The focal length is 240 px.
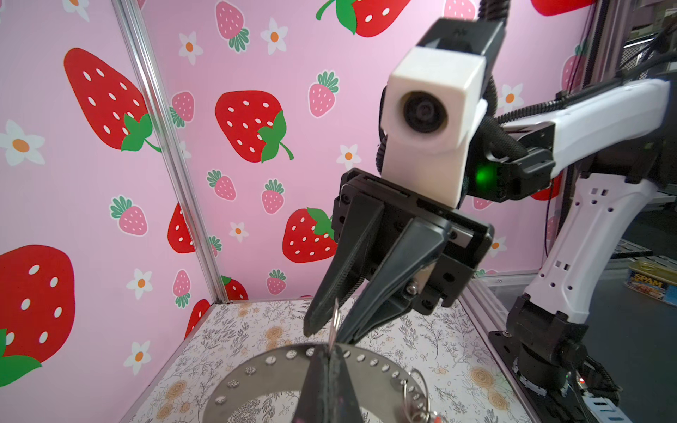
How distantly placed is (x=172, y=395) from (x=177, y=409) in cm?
4.2

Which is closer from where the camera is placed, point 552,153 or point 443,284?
point 443,284

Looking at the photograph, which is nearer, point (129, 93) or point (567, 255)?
point (567, 255)

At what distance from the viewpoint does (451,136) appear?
0.343ft

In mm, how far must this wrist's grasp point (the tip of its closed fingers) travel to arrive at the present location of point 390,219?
88

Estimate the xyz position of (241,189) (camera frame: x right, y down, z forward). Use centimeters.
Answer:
(-25.1, -8.7, 68.1)

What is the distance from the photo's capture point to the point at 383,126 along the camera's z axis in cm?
12.1

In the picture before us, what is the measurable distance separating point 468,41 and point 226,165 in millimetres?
673

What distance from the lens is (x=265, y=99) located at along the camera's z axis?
0.596m

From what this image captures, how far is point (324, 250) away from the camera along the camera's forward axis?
714 millimetres

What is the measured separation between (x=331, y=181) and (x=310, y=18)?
13.72 inches

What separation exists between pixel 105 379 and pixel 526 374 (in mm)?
765

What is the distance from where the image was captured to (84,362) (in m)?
0.424

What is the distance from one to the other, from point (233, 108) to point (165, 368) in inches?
24.27

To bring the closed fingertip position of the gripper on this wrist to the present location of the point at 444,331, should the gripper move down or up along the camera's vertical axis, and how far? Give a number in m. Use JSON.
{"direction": "down", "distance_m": 0.180}

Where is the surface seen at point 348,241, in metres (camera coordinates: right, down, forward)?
(0.011, 0.011, 0.136)

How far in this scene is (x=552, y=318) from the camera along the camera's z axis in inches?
14.02

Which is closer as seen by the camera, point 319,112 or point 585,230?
point 585,230

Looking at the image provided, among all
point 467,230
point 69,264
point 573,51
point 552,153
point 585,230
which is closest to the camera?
point 467,230

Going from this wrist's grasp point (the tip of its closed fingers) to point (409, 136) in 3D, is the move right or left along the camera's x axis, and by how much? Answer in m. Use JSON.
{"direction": "right", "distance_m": 0.041}

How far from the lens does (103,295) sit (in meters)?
0.467

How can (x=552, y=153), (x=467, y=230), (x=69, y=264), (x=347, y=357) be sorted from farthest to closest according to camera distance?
(x=69, y=264)
(x=552, y=153)
(x=467, y=230)
(x=347, y=357)

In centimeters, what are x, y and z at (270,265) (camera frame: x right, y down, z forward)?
(-18.4, 12.8, 75.3)

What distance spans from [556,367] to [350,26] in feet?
2.332

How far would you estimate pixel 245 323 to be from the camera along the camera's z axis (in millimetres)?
652

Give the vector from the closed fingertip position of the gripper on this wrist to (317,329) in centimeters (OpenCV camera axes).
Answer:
(-0.5, 0.1, 3.0)

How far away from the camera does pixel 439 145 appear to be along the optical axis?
11.1cm
